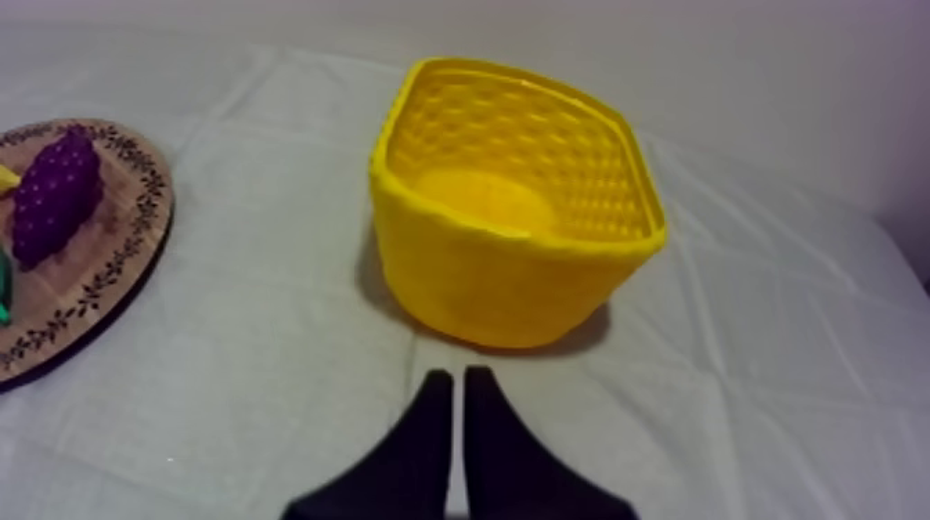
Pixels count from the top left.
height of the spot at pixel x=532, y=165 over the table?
0.025 metres
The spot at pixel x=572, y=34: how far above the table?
0.090 metres
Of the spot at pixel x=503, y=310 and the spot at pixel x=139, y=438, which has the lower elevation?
The spot at pixel x=139, y=438
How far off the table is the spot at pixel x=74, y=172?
0.043 metres
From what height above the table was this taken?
0.273 metres
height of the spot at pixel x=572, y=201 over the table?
0.024 metres
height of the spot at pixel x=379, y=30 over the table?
0.039 metres
